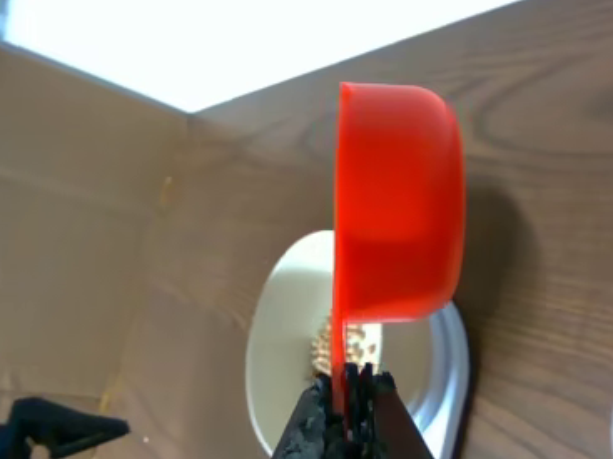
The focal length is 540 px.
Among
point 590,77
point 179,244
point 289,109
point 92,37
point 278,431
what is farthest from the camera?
point 179,244

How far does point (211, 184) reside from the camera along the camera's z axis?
3.067 ft

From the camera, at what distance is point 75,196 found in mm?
1053

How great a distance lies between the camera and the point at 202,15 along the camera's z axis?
25.80 inches

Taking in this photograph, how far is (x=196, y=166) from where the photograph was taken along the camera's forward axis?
3.346 ft

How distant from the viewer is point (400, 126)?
11.6 cm

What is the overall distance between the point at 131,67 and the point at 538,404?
2.795ft

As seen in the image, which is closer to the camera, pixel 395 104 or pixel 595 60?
pixel 395 104

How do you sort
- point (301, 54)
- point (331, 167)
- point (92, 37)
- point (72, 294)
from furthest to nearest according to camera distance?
point (72, 294)
point (92, 37)
point (301, 54)
point (331, 167)

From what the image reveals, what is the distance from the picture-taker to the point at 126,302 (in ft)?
3.628

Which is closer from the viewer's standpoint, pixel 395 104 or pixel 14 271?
pixel 395 104

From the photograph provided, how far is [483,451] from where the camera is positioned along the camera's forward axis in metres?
0.361

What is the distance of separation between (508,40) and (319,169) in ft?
0.877

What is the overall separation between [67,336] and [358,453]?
110.5cm

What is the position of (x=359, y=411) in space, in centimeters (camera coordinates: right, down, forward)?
(0.9, 2.9, 8.5)

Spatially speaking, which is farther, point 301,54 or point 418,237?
point 301,54

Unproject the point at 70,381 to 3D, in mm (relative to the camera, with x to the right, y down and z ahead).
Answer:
(-454, 294, 1068)

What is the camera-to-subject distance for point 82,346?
1.076 meters

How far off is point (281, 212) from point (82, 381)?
0.643m

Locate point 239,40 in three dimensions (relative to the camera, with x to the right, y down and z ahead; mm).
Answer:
(-85, -243, 702)

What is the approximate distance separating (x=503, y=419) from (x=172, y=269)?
73.0cm

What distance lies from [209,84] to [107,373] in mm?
609

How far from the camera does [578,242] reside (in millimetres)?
342
